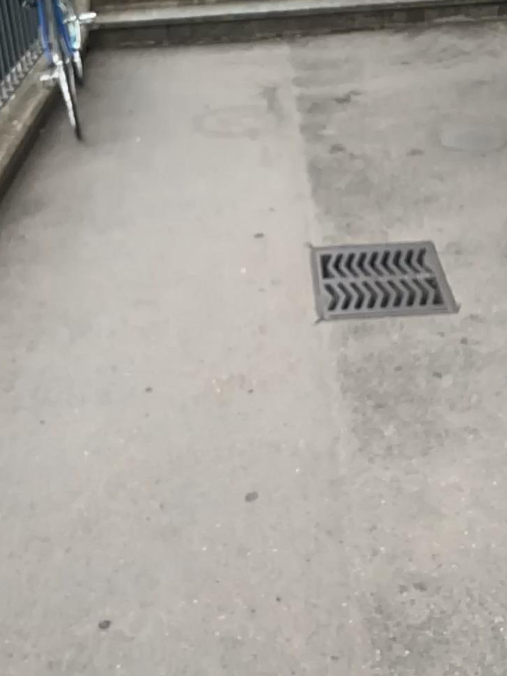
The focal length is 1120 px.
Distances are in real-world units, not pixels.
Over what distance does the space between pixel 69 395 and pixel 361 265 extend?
1149 mm

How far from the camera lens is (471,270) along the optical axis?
12.0ft

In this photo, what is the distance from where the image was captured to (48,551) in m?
2.44

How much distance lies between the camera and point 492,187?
4.30m

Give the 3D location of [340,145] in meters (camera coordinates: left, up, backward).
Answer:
(-0.38, 0.84, -4.82)

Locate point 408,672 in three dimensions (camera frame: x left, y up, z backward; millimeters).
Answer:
(-281, -603, -2063)

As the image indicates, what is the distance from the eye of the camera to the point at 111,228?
4.13m

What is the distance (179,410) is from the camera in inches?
116

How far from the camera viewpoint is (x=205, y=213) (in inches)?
167

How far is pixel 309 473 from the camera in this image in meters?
2.66

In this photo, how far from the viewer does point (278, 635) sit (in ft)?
7.12

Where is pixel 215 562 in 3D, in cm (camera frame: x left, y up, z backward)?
(8, -47, -238)

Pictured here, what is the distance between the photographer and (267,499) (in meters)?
2.57
